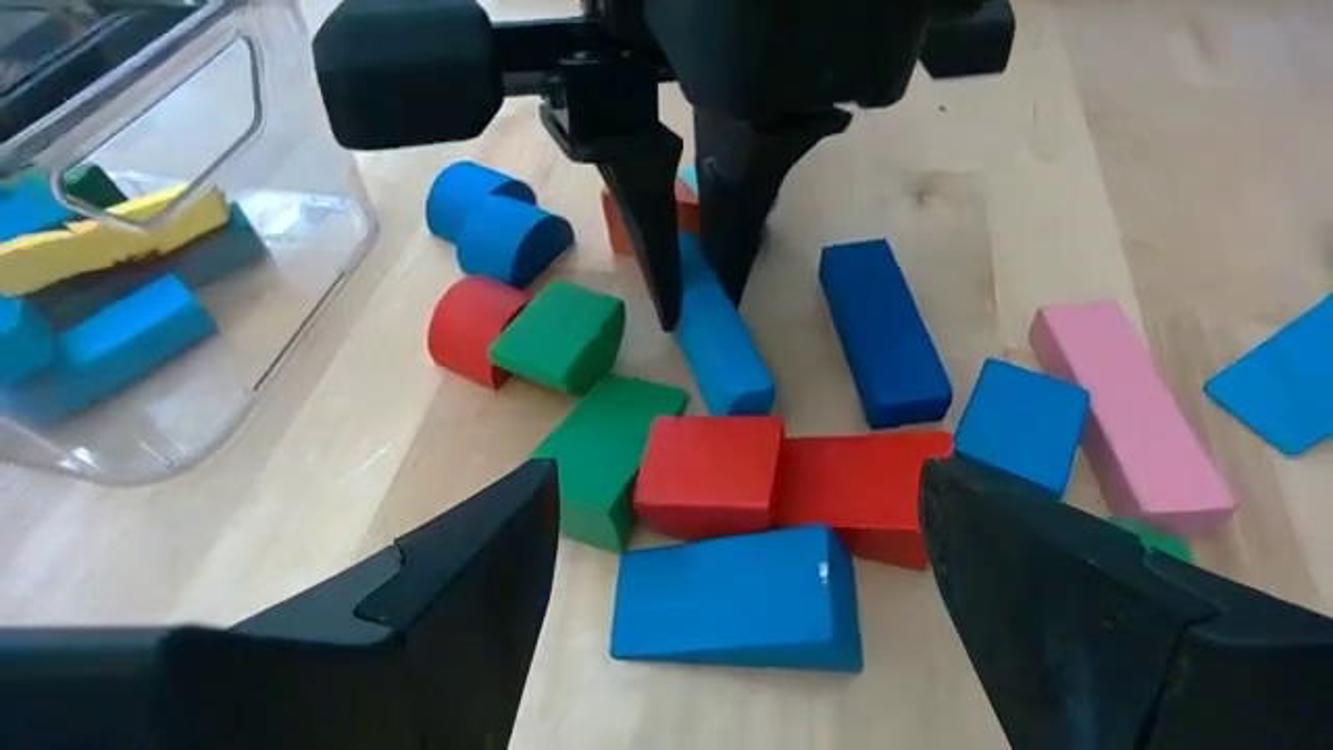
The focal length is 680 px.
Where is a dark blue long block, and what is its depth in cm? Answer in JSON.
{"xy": [734, 601], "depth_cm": 16.4}
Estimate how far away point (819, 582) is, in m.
0.158
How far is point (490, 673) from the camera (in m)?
0.080
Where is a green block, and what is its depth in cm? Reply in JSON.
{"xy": [557, 346], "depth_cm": 21.5}
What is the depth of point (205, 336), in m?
0.256
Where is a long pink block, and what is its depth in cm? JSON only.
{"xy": [1163, 486], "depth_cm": 17.6}
